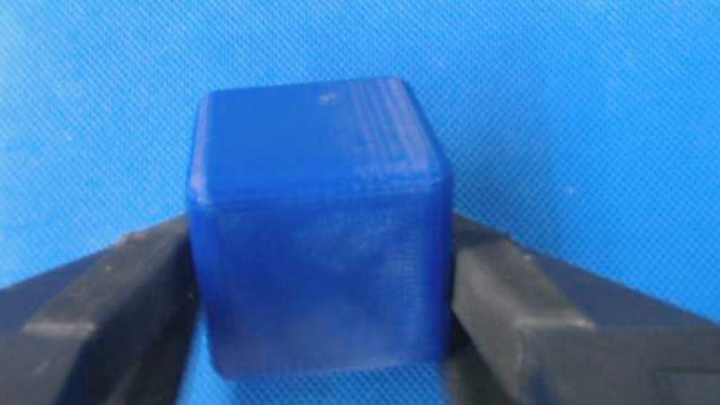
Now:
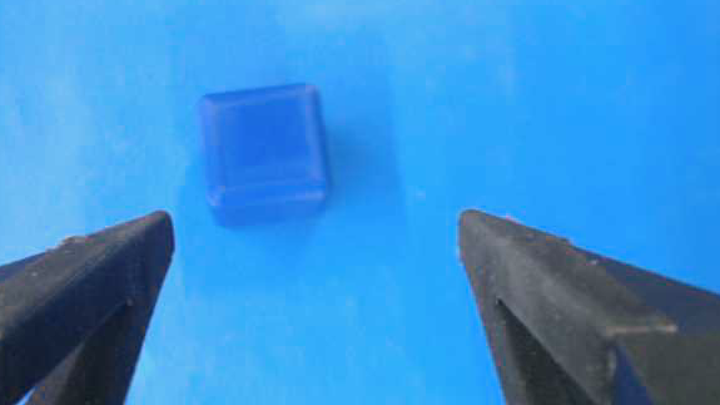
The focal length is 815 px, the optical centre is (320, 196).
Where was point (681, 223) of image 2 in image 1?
out of view
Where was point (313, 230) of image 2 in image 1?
hidden
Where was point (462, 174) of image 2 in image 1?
[648, 186]
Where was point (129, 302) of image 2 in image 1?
on the gripper
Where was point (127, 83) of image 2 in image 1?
[80, 14]
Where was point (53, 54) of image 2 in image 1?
out of view
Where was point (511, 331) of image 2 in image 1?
on the gripper
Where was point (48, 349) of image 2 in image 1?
on the gripper
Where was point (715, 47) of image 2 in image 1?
out of view
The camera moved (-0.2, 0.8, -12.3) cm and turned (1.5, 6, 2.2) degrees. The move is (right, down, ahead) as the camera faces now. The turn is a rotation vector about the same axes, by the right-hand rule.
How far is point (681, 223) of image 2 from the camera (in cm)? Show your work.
In image 1: out of view, so can't triangulate
Depth by eye ≈ 30.1 cm
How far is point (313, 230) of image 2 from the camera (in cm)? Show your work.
In image 1: hidden, so can't triangulate
Depth by eye ≈ 29.0 cm
